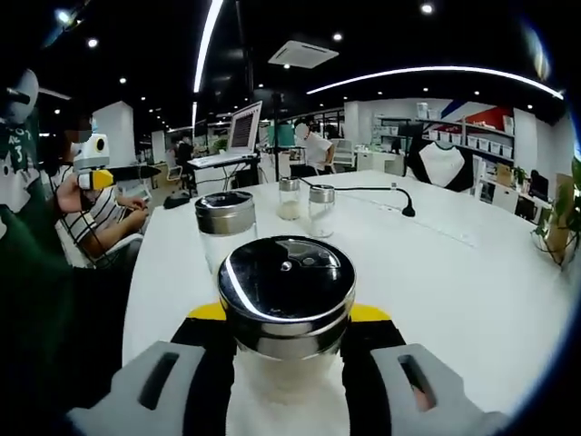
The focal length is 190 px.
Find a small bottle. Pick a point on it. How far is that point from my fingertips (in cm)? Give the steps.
Where the fingertips would meet: at (304, 295), depth: about 12.8 cm
Small bottle: at (321, 194), depth: about 31.2 cm
Ahead = object depth - fingertip depth = 31.2 - 12.8 = 18.4 cm
Right of the fingertips: about 4.3 cm
Down from the fingertips: about -9.2 cm
Distance = sqrt(ahead^2 + right^2 + down^2) = sqrt(18.4^2 + 4.3^2 + (-9.2)^2) = 21.0 cm
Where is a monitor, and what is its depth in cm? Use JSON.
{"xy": [245, 120], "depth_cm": 81.9}
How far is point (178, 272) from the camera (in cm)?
24.6
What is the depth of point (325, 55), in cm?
228.7
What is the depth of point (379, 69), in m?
2.832
